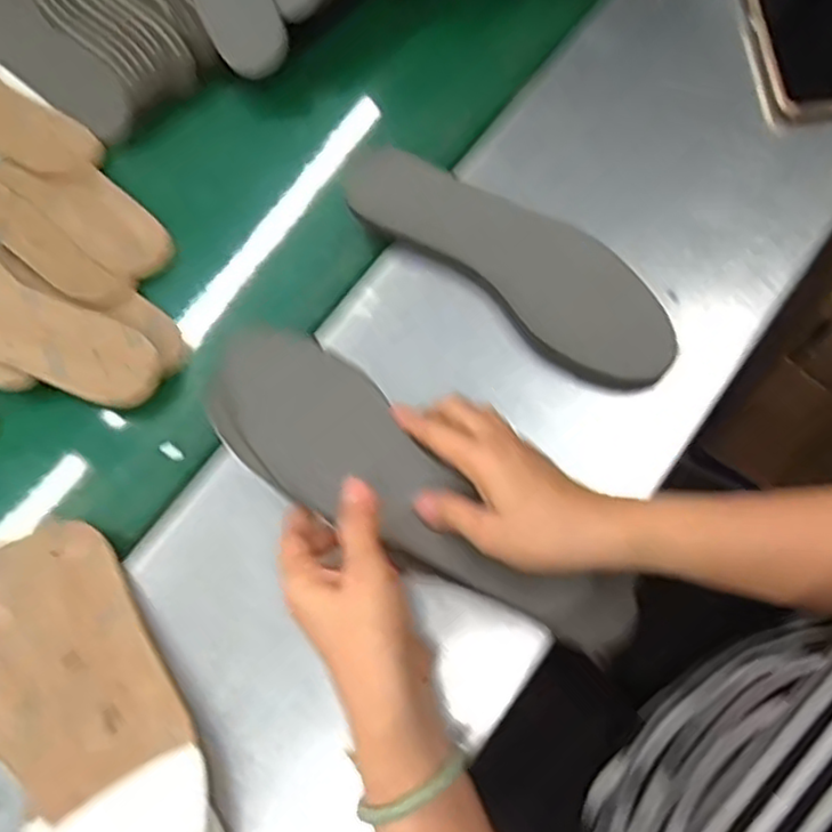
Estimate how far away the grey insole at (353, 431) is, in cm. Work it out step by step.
Opposite edges: (219, 354), (614, 653)
Physical size ≈ 30.2 cm
Apparent size = sqrt((614 - 219)^2 + (653 - 354)^2) = 495 px
Focal length ≈ 760 px
Depth = focal length * physical size / apparent size = 760 * 30.2 / 495 = 46.4 cm
